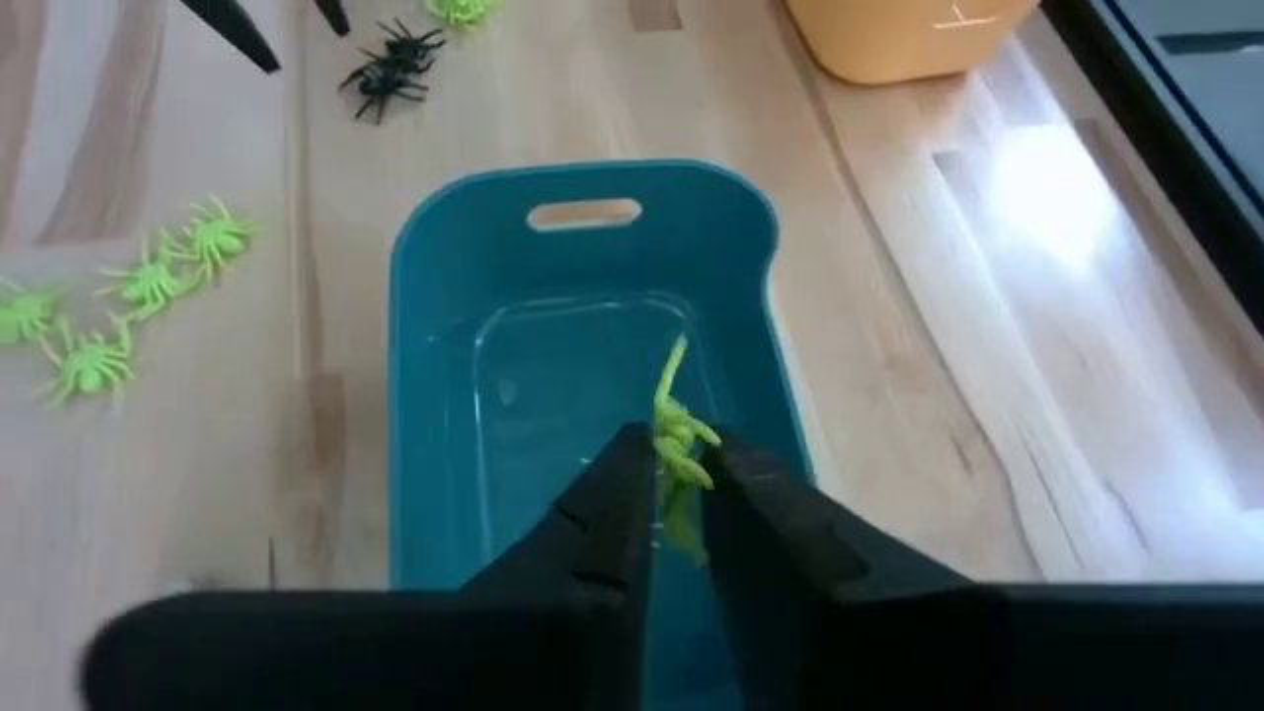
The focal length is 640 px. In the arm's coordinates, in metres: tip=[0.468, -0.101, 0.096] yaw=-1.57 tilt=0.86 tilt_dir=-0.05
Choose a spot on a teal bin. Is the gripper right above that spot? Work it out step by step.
Teal bin: pixel (542, 316)
Going straight down, the gripper lands at: (646, 562)
Gap right in the picture ≈ -0.035 m
Gap up in the picture ≈ 0.077 m
Picture right, in the arm's axes = (cos(yaw), sin(yaw)) = (cos(-1.57), sin(-1.57)) = (0.001, -1.000)
Picture up, in the arm's axes = (-sin(yaw), cos(yaw)) = (1.000, 0.001)
Move = gap right * picture right + gap up * picture up = -0.035 * (0.001, -1.000) + 0.077 * (1.000, 0.001) = (0.077, 0.035) m
Goal = tip + move = (0.468, -0.101) + (0.077, 0.035) = (0.545, -0.066) m
Length of the move = sqrt(0.077^2 + 0.035^2) = 0.085 m
Lined up (within 0.02 m)? 0.085 >= 0.02, so no
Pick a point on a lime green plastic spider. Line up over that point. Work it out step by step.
Lime green plastic spider: pixel (93, 364)
Going straight down, the gripper lands at: (646, 562)
Gap right in the picture ≈ -0.176 m
Gap up in the picture ≈ 0.056 m
Picture right, in the arm's axes = (cos(yaw), sin(yaw)) = (cos(-1.57), sin(-1.57)) = (0.001, -1.000)
Picture up, in the arm's axes = (-sin(yaw), cos(yaw)) = (1.000, 0.001)
Move = gap right * picture right + gap up * picture up = -0.176 * (0.001, -1.000) + 0.056 * (1.000, 0.001) = (0.056, 0.176) m
Goal = tip + move = (0.468, -0.101) + (0.056, 0.176) = (0.524, 0.075) m
Length of the move = sqrt(0.056^2 + 0.176^2) = 0.185 m
Lined up to begin with (within 0.02 m)? 0.185 >= 0.02, so no
